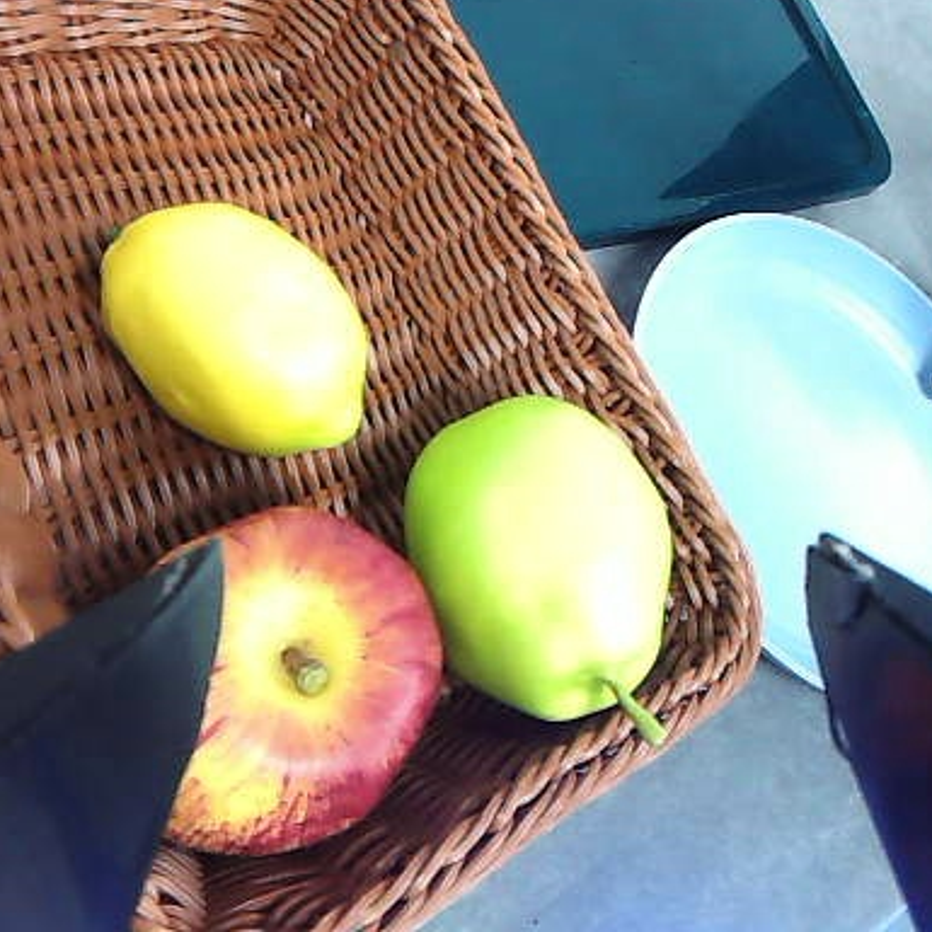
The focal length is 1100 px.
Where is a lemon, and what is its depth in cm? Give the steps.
Pixel: (238, 328)
Opposite edges: (107, 329), (364, 329)
Size in pixels = 364 - 107 = 257 px
Physical size ≈ 6.6 cm
Depth = focal length × physical size / size in pixels = 1100 × 6.6 / 257 = 28.2 cm
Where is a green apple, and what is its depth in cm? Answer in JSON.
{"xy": [538, 545], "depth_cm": 26.2}
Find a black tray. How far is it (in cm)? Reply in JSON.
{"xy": [647, 61], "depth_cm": 48.9}
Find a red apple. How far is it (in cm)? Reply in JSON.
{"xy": [311, 669], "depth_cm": 23.5}
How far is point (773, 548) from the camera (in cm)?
40.6
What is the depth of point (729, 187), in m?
0.476
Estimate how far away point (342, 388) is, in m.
0.286
